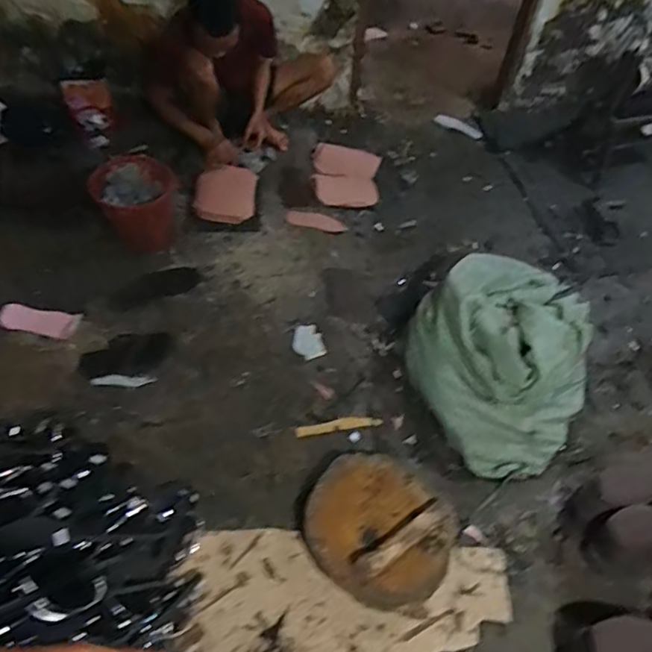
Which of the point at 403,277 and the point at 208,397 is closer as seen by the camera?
the point at 208,397

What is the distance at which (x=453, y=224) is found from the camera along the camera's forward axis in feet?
7.402

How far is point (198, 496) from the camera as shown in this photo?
4.468 feet

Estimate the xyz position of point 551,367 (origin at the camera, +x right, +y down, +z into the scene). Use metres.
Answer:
(0.581, 0.107, 1.461)

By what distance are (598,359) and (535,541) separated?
0.713 m

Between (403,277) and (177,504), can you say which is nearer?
(177,504)

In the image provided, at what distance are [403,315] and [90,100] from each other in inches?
56.54

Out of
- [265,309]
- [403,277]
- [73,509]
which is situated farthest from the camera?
[403,277]

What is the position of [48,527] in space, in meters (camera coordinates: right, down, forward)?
(-0.475, 0.346, 0.972)

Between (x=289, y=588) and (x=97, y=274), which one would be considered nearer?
(x=289, y=588)

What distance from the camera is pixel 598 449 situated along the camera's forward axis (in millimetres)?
1657

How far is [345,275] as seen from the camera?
77.36 inches

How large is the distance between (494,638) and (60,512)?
0.975m

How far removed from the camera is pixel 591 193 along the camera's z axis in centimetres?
235.2

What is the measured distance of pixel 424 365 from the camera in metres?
1.648

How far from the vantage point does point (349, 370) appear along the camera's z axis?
5.557ft

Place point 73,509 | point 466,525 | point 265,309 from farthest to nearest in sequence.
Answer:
point 265,309 > point 466,525 > point 73,509

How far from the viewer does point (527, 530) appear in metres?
1.445

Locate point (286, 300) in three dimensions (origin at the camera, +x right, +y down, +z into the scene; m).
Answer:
(-0.130, -0.084, 1.844)

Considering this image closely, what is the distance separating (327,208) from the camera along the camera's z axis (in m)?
2.195

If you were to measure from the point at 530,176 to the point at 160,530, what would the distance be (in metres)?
1.998

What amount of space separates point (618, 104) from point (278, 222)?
1.393m

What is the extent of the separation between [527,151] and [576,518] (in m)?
1.582
